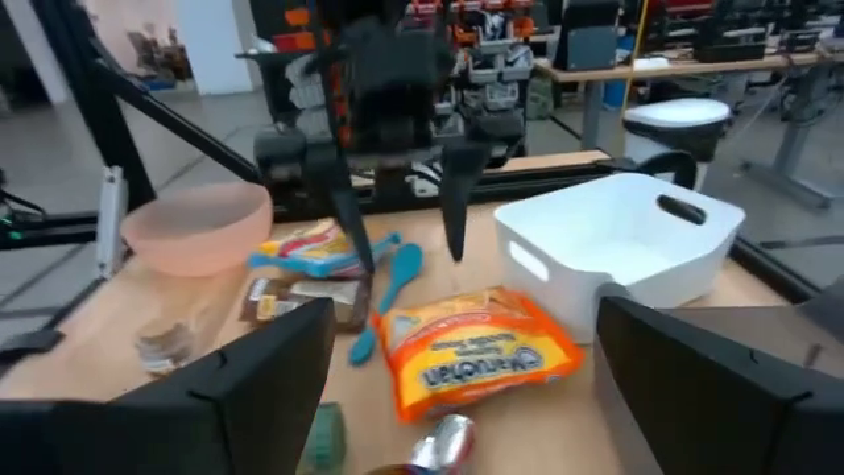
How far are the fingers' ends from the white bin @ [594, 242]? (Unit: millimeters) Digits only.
420
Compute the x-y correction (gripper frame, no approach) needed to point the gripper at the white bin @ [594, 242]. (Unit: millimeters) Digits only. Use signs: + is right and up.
183, -117
